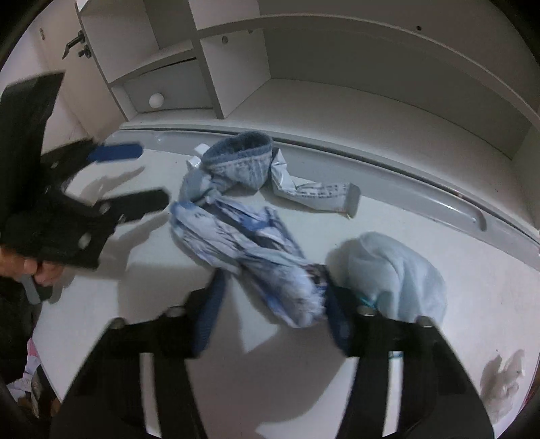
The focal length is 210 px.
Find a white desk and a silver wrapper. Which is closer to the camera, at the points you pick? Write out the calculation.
White desk: at (304, 388), depth: about 9.3 cm
Silver wrapper: at (314, 194), depth: about 13.9 cm
Comparison: 9.3 < 13.9
Closer to the camera: white desk
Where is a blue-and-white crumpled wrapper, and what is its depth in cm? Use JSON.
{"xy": [250, 243], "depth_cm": 11.8}
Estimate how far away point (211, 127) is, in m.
0.228
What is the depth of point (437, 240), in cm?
12.6
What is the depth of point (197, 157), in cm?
16.3
